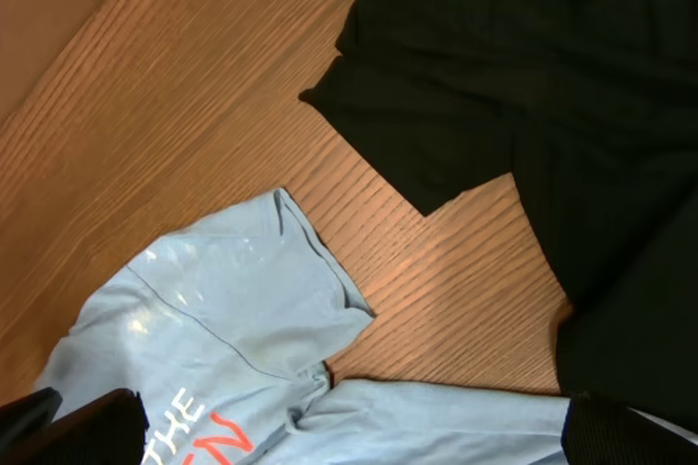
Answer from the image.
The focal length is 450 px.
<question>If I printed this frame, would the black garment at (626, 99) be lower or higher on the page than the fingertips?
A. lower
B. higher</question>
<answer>B</answer>
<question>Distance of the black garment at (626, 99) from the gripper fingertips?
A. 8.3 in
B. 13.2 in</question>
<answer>B</answer>
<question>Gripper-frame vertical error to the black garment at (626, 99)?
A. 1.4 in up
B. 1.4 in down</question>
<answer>A</answer>
